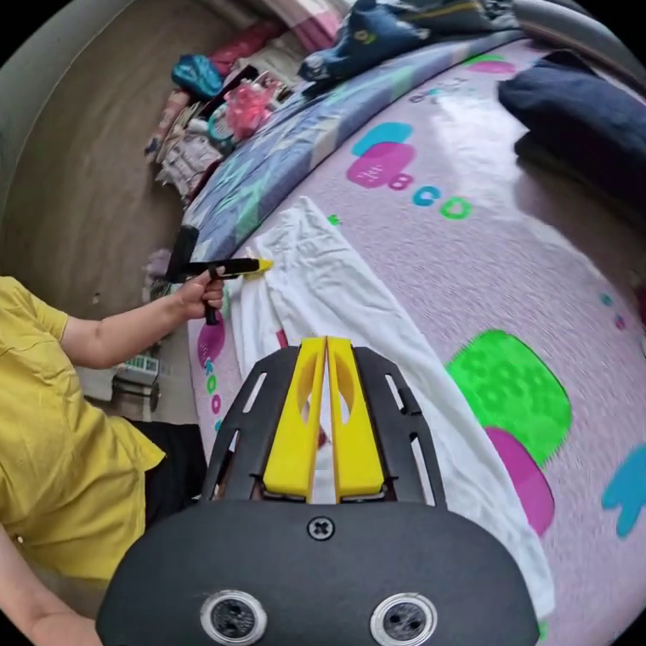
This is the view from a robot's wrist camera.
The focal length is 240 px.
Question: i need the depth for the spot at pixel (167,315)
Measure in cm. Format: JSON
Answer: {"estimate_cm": 41.1}

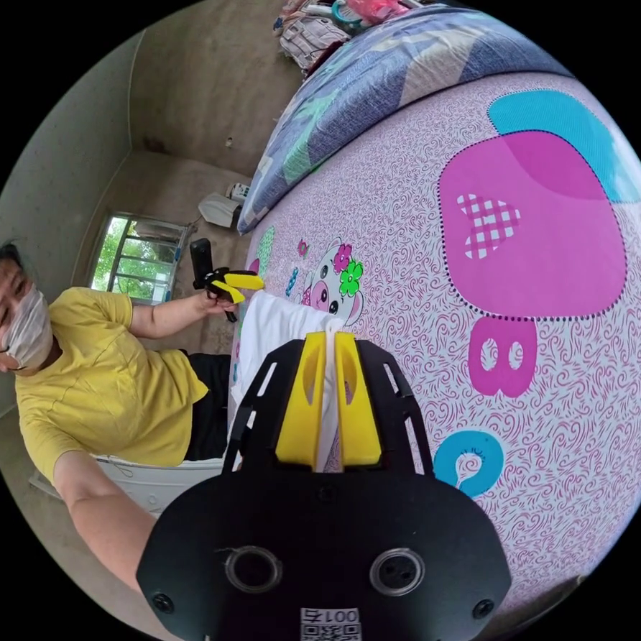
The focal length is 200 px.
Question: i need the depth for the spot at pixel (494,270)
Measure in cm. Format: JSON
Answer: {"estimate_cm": 9.3}

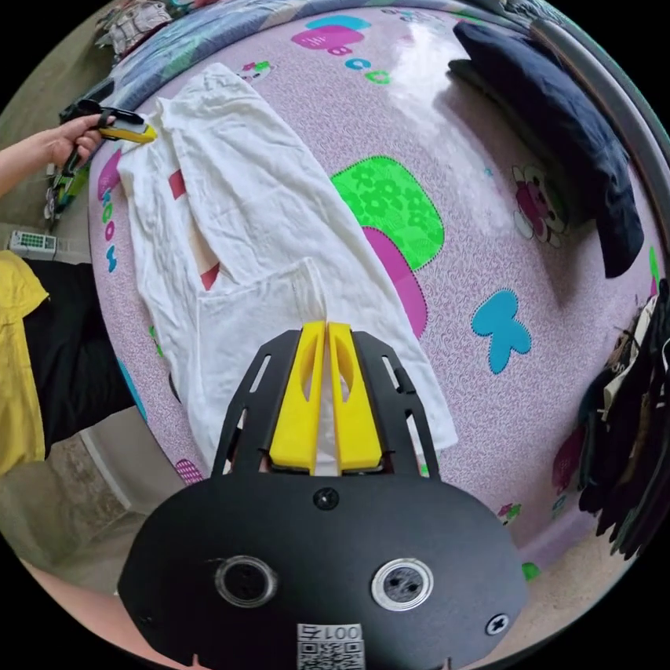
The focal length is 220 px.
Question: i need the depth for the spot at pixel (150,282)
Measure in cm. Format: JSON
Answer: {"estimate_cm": 24.9}

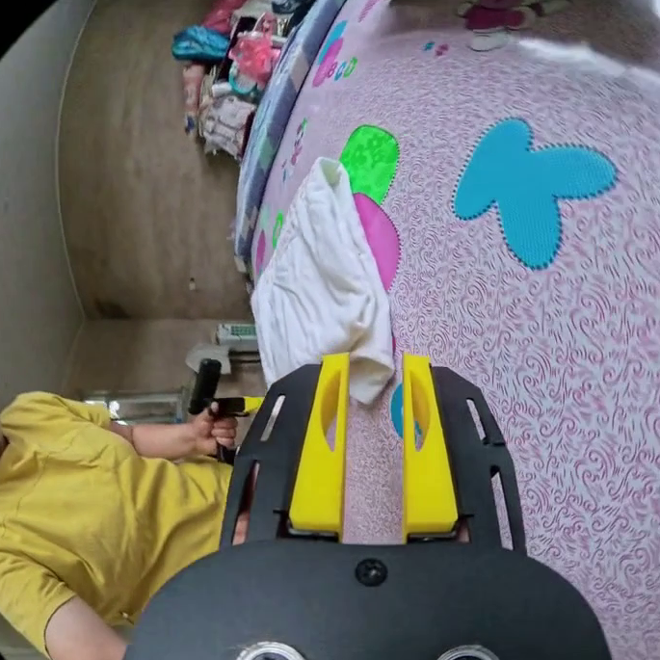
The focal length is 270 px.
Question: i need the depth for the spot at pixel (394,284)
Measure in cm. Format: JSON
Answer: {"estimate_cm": 22.1}

